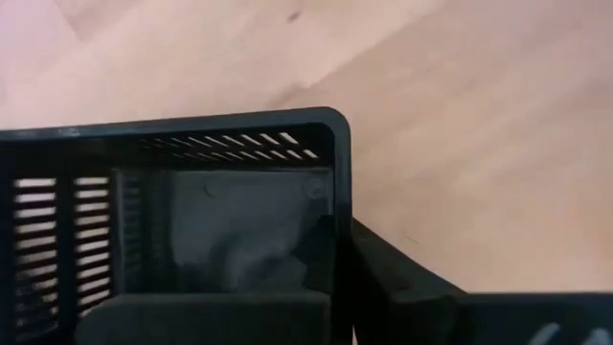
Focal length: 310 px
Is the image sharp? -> No, it looks soft and somewhat blurry, especially on the surface in the background.
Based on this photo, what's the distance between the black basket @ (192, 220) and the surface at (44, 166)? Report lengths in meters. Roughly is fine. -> ~0.08 meters
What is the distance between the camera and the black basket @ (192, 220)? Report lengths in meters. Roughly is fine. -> ~0.18 meters
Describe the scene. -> A black plastic basket with slotted sides sits on a light wood-look surface, partly cut off at the left of the view. Dark gripper parts stretch across the bottom edge. The rest of the surface is mostly bare, with a small dark mark near the top.
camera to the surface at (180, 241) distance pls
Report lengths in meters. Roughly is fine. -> ~0.18 meters
